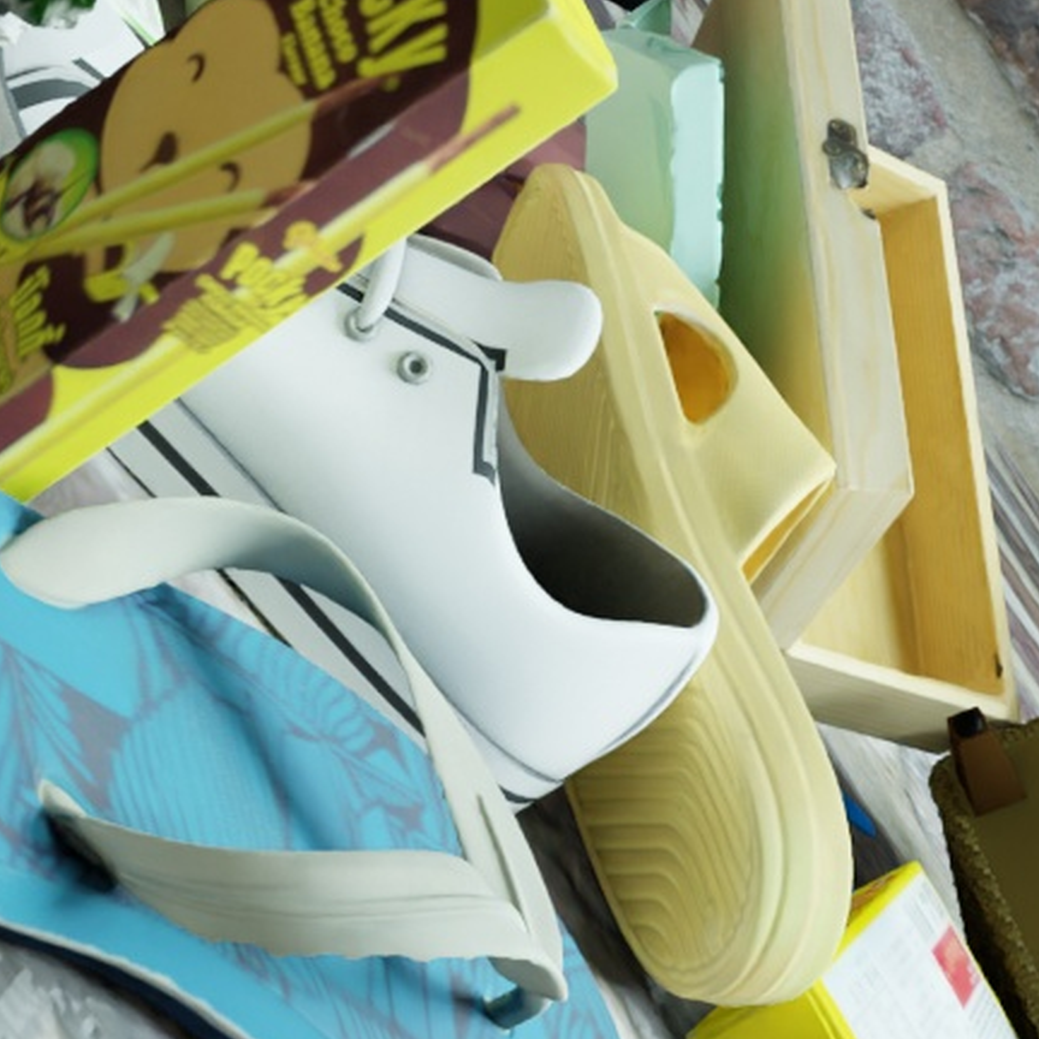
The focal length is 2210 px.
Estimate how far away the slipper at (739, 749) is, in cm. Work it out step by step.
Opposite edges: (586, 172), (713, 1009)
Physical size across the view ≈ 24.5 cm
Apparent size = √((713 - 586)² + (1009 - 172)²) = 847 px
Distance from the camera = focal length · physical size / apparent size = 2210 · 24.5 / 847 = 63.9 cm
